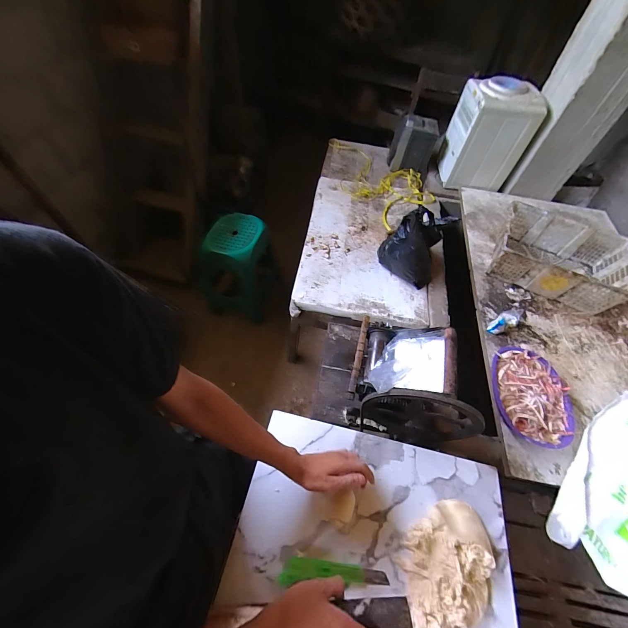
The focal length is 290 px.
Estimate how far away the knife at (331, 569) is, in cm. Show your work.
Opposite edges: (277, 579), (386, 575)
Physical size across the line of sight: about 18.8 cm
Apparent size = sqrt((386 - 277)^2 + (579 - 575)^2) = 109 px
Depth = focal length * physical size / apparent size = 290 * 18.8 / 109 = 50.0 cm
